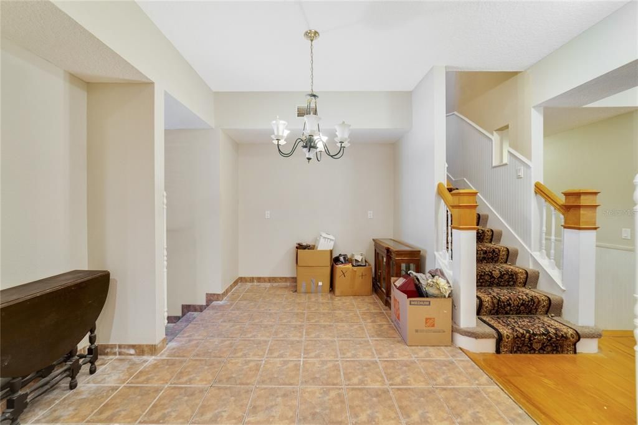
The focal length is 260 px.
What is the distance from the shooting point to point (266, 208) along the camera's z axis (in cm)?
425

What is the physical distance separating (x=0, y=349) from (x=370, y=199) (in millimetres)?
3960

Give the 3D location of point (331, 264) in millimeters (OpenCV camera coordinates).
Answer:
(194, 792, 3961)

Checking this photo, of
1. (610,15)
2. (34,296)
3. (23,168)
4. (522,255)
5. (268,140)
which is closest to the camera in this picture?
(34,296)

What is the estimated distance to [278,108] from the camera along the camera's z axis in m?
3.45

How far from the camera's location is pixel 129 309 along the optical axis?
7.10ft

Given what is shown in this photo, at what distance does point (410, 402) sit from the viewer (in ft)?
5.30

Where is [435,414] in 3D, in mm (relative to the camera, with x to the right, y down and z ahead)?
(682, 1183, 1527)

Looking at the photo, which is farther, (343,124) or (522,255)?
(522,255)

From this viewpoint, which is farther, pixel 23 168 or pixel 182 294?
pixel 182 294

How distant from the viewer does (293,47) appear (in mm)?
2447

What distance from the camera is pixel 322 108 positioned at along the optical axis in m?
3.46

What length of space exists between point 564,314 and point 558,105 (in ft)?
7.05

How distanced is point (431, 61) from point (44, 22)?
3.03 m

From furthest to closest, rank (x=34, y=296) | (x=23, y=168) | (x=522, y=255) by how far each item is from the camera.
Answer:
(x=522, y=255), (x=23, y=168), (x=34, y=296)

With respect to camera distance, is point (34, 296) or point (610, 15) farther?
point (610, 15)

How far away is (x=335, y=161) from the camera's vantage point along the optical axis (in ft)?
14.0

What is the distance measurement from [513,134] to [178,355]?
14.0 ft

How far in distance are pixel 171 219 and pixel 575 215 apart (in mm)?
4406

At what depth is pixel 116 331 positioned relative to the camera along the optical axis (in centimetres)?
216

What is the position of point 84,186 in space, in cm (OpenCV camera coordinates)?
(-191, -21, 212)

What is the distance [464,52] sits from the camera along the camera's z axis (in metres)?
2.55

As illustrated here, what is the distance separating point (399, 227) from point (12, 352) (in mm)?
3855
